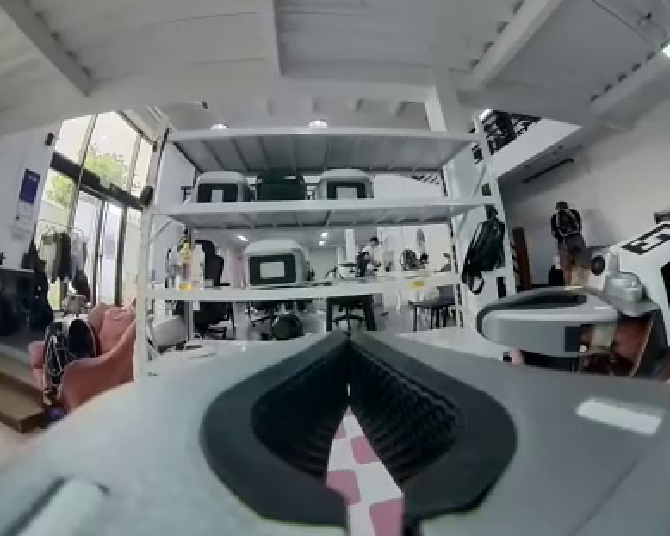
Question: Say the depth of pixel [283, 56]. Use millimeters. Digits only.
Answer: 1737

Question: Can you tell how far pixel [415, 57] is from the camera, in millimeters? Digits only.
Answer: 1773

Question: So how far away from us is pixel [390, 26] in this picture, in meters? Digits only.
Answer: 1.44

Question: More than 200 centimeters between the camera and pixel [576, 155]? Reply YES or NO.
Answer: YES

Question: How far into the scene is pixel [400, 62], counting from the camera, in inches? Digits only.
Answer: 73

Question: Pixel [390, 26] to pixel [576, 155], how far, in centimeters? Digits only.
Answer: 422

